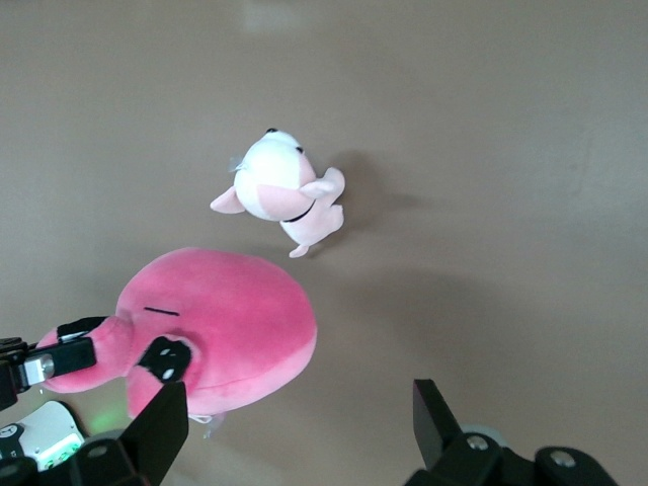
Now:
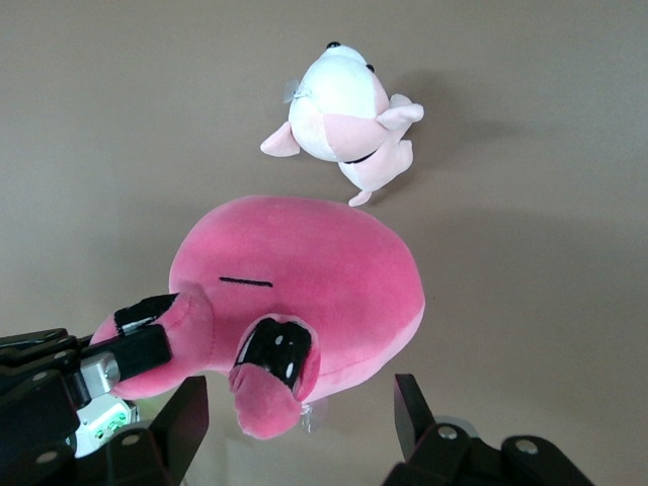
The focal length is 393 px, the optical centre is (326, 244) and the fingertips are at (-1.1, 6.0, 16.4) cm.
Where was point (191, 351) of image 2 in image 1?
[112, 360]
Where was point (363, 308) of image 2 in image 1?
[247, 337]
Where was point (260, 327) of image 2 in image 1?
[154, 342]
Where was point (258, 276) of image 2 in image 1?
[170, 308]
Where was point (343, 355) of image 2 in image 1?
[227, 373]
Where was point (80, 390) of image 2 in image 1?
[21, 377]
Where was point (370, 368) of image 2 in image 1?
[253, 387]
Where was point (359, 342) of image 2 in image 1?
[241, 364]
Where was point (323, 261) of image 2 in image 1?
[220, 300]
